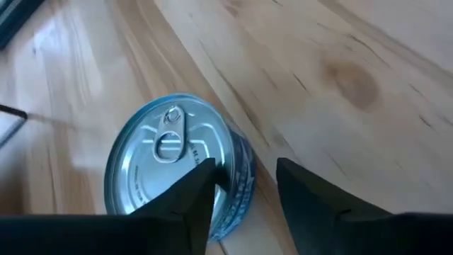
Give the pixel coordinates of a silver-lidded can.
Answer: 170,166
